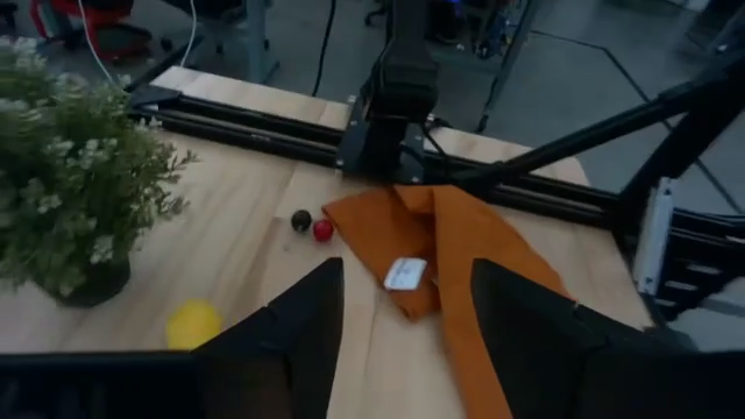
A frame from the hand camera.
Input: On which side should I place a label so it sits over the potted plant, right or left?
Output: Left
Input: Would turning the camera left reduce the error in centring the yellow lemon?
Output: Yes
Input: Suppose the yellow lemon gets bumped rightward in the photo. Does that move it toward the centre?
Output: Yes
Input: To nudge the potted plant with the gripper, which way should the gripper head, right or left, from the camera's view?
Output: Left
